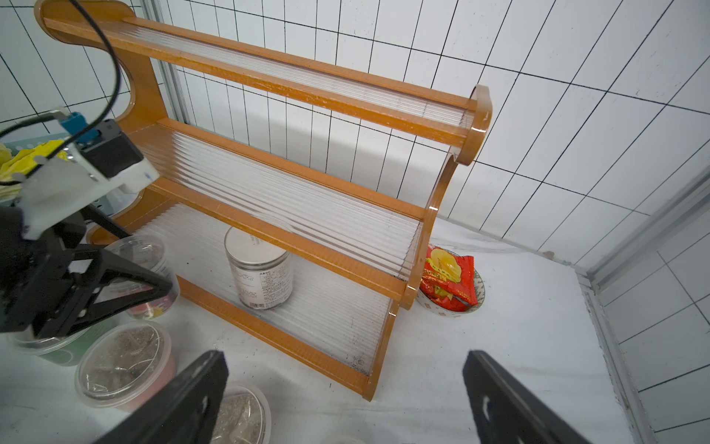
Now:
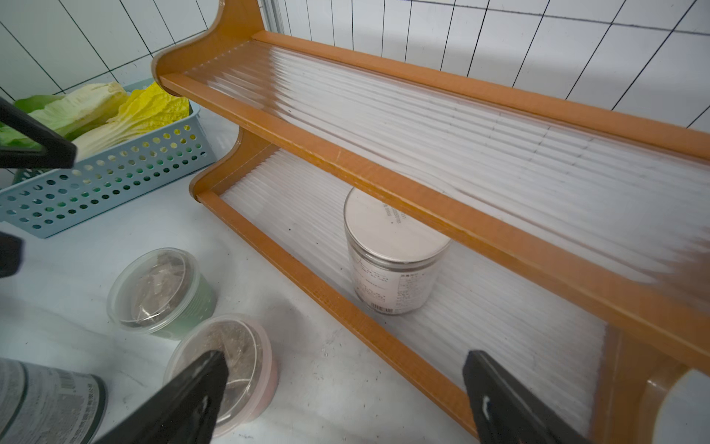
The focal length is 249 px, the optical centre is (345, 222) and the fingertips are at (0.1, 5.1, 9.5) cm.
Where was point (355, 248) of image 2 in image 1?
[232, 262]
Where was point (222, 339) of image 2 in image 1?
[129, 339]
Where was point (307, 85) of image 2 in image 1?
[200, 162]
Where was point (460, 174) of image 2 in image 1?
[297, 220]
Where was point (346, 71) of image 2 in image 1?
[229, 154]
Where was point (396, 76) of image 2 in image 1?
[261, 160]
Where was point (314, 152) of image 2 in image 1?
[202, 205]
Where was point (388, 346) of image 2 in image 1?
[260, 328]
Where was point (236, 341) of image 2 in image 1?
[141, 339]
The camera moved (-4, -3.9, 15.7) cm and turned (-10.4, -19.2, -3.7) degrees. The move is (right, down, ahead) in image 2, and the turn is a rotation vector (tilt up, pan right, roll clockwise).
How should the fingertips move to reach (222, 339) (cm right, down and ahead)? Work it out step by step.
Match in image 1: (129, 339)
Lens distortion: small
With the camera's turn undone = (129, 339) rotated by (10.4, 19.2, 3.7) degrees = (249, 263)
Shift in y = 263 - 339 = -76 px
Pixels from centre = 263 - 222 = 41 px
Depth = (focal length · move down - pixels from centre · move ahead) / shift = (249 · (-3.9) - 41 · 15.7) / (-76) = (-971.1 - 643.7) / (-76) = -1614.8 / (-76) = 21.2 cm
Right of the camera ≈ -10.5 cm
Down from the camera ≈ 9.4 cm
Offset = (right, down, depth) - fingertips = (-10.5, 9.4, 21.2) - (0.1, 5.1, 9.5) = (-10.6, 4.3, 11.7) cm
Would closing now pinch that exact spot? no
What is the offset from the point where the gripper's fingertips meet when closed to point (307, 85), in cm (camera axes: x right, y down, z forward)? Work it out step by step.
Match in image 1: (200, 162)
Lens distortion: small, but non-square pixels can throw off triangulation
Depth ≈ 25.2 cm
Right of the camera ≈ -3.8 cm
Down from the camera ≈ -12.9 cm
Offset = (right, down, depth) - fingertips = (-3.8, -12.9, 25.2) - (0.1, 5.1, 9.5) = (-3.9, -18.0, 15.7) cm
Would closing now pinch that exact spot? no
